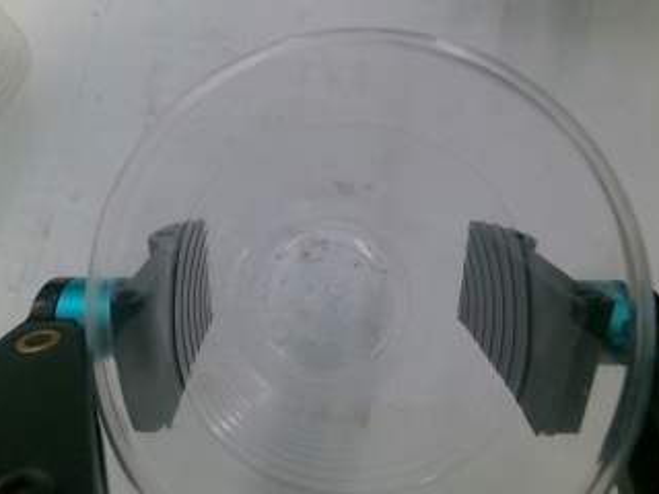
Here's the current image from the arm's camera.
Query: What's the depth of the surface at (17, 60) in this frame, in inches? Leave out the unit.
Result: 8.2
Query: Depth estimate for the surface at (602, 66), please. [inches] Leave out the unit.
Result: 8.8
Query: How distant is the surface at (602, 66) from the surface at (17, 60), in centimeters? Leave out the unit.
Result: 28.5
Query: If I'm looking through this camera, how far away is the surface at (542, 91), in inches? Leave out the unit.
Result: 8.5
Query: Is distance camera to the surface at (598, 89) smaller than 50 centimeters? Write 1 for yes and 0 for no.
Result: 1
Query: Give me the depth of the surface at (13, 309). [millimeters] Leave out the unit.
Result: 185
